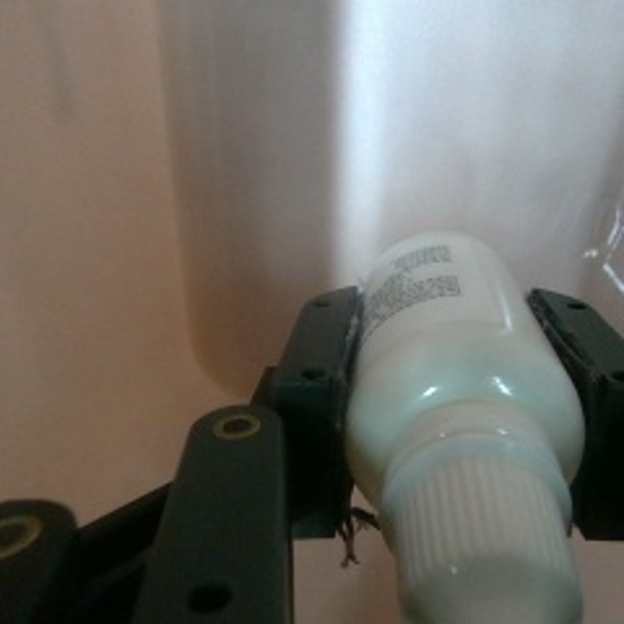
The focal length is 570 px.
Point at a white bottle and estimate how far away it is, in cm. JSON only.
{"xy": [466, 409], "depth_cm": 6.9}
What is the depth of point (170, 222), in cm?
13.0
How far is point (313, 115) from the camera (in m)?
0.119
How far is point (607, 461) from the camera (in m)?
0.076
